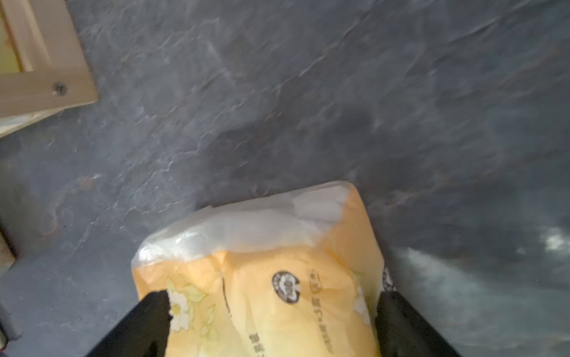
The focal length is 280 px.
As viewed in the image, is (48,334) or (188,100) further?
(48,334)

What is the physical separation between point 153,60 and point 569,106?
16.0 cm

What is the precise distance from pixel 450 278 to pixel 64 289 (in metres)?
0.346

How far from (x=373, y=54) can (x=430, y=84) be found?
0.021 meters

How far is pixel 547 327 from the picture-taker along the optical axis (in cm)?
10.6

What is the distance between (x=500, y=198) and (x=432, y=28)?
5.6 centimetres

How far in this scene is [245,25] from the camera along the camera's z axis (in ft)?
0.363

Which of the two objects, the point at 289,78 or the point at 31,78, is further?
the point at 31,78

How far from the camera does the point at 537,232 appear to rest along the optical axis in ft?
0.318

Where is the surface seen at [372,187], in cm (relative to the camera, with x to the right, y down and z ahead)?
(3.4, 0.3, 11.4)

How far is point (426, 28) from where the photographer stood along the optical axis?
0.087 meters

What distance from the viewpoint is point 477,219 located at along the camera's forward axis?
0.102 meters

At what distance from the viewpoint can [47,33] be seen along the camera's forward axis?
0.465ft

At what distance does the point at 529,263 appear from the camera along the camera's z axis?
0.101m

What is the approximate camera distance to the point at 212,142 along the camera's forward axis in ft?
0.457

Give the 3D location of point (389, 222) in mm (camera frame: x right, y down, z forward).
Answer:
(41, 16, 116)

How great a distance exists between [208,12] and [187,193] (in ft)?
0.294

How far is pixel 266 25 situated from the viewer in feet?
0.352

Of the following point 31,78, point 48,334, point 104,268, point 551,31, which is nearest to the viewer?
point 551,31

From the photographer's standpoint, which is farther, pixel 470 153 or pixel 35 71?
pixel 35 71

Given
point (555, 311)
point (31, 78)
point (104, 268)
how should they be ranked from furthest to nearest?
1. point (104, 268)
2. point (31, 78)
3. point (555, 311)

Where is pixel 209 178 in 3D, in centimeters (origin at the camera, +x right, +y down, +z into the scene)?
(-4.0, -0.1, 14.9)

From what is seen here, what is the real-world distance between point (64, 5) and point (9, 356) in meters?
0.631
